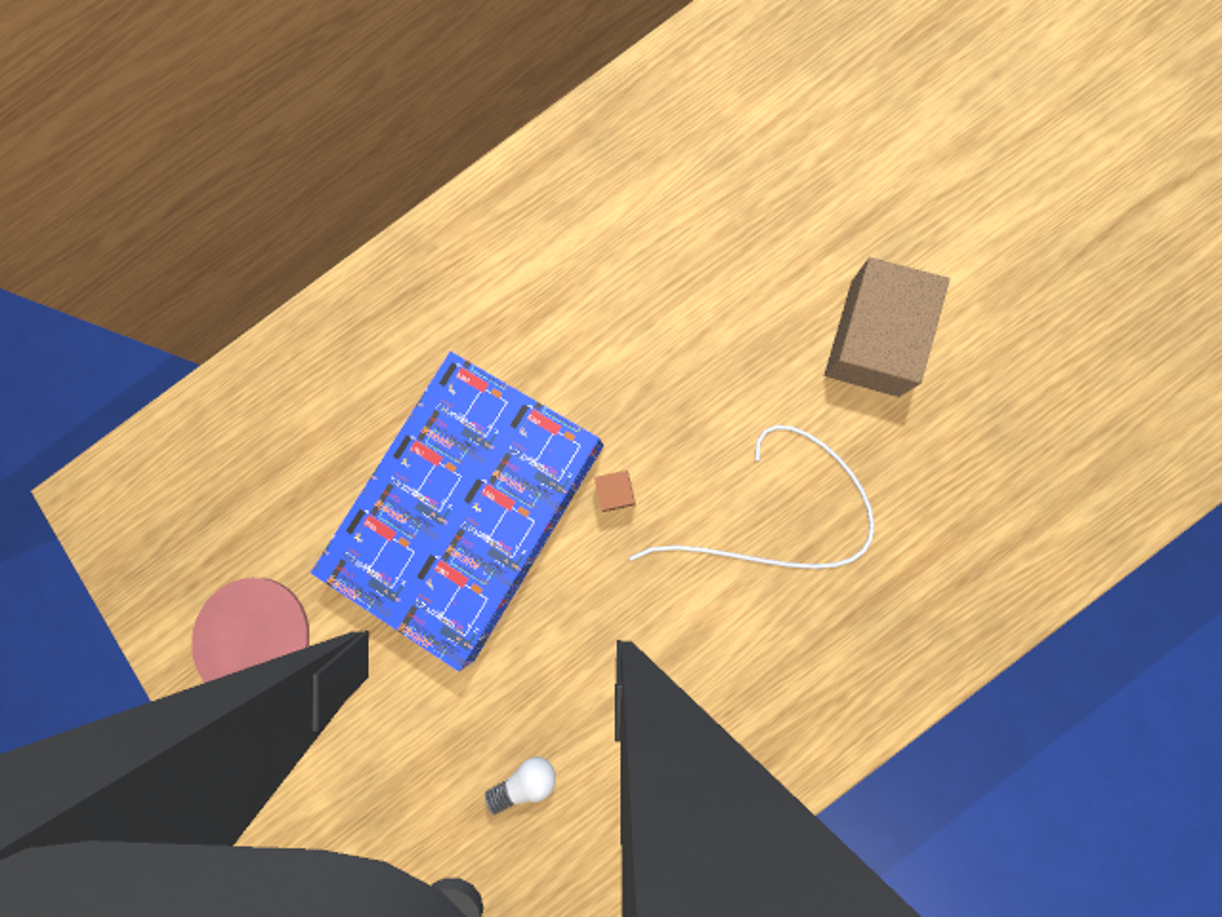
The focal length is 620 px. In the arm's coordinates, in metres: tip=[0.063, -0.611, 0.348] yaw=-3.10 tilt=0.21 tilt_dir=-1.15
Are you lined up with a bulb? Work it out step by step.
Bulb: at (522, 786)
Spot straight below the gripper: (602, 581)
Offset right in the picture: about -0.046 m
Offset up in the picture: about -0.134 m
Picture right, in the arm's axes = (cos(yaw), sin(yaw)) = (cos(-3.10), sin(-3.10)) = (-0.999, -0.042)
Picture up, in the arm's axes = (-sin(yaw), cos(yaw)) = (0.042, -0.999)
Move = offset right * picture right + offset up * picture up = -0.046 * (-0.999, -0.042) + (-0.134) * (0.042, -0.999) = (0.040, 0.136) m
Target = tip + move = (0.063, -0.611) + (0.040, 0.136) = (0.103, -0.475) m
Length of the move = sqrt(0.040^2 + 0.136^2) = 0.142 m
Lined up (within 0.02 m)? 0.142 >= 0.02, so no
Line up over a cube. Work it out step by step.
Cube: at (615, 491)
Spot straight below the gripper: (602, 581)
Offset right in the picture: about 0.009 m
Offset up in the picture: about 0.064 m
Picture right, in the arm's axes = (cos(yaw), sin(yaw)) = (cos(-3.10), sin(-3.10)) = (-0.999, -0.042)
Picture up, in the arm's axes = (-sin(yaw), cos(yaw)) = (0.042, -0.999)
Move = offset right * picture right + offset up * picture up = 0.009 * (-0.999, -0.042) + 0.064 * (0.042, -0.999) = (-0.006, -0.064) m
Target = tip + move = (0.063, -0.611) + (-0.006, -0.064) = (0.057, -0.675) m
Length of the move = sqrt((-0.006)^2 + (-0.064)^2) = 0.064 m
Lined up already (within 0.02 m)? 0.064 >= 0.02, so no
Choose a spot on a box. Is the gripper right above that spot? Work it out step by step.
Box: at (886, 327)
Spot straight below the gripper: (602, 581)
Offset right in the picture: about 0.189 m
Offset up in the picture: about 0.178 m
Picture right, in the arm's axes = (cos(yaw), sin(yaw)) = (cos(-3.10), sin(-3.10)) = (-0.999, -0.042)
Picture up, in the arm's axes = (-sin(yaw), cos(yaw)) = (0.042, -0.999)
Move = offset right * picture right + offset up * picture up = 0.189 * (-0.999, -0.042) + 0.178 * (0.042, -0.999) = (-0.181, -0.186) m
Target = tip + move = (0.063, -0.611) + (-0.181, -0.186) = (-0.118, -0.797) m
Length of the move = sqrt((-0.181)^2 + (-0.186)^2) = 0.260 m
Lined up (within 0.02 m)? 0.260 >= 0.02, so no
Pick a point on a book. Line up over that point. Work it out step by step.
Book: at (457, 511)
Spot straight below the gripper: (602, 581)
Offset right in the picture: about -0.099 m
Offset up in the picture: about 0.045 m
Picture right, in the arm's axes = (cos(yaw), sin(yaw)) = (cos(-3.10), sin(-3.10)) = (-0.999, -0.042)
Picture up, in the arm's axes = (-sin(yaw), cos(yaw)) = (0.042, -0.999)
Move = offset right * picture right + offset up * picture up = -0.099 * (-0.999, -0.042) + 0.045 * (0.042, -0.999) = (0.101, -0.041) m
Target = tip + move = (0.063, -0.611) + (0.101, -0.041) = (0.164, -0.652) m
Length of the move = sqrt(0.101^2 + (-0.041)^2) = 0.109 m
Lined up already (within 0.02 m)? 0.109 >= 0.02, so no
